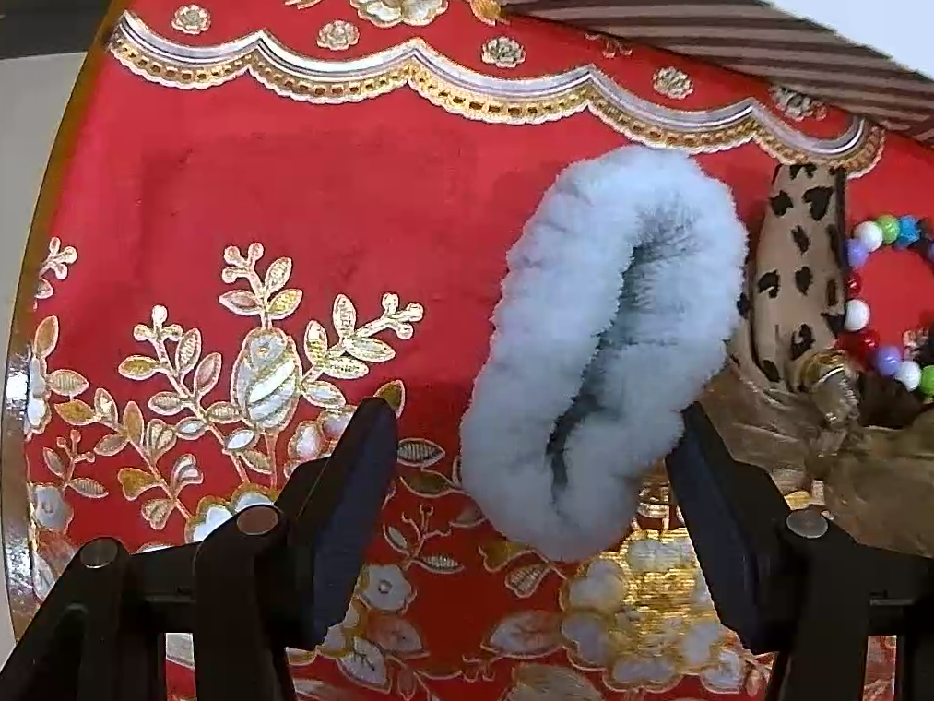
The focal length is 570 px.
How wide should I open the fingers to get around the white fluffy hair clip at pixel (x=615, y=318)?
[1] 2.4 cm
[2] 1.3 cm
[3] 4.2 cm
[4] 0.8 cm
3
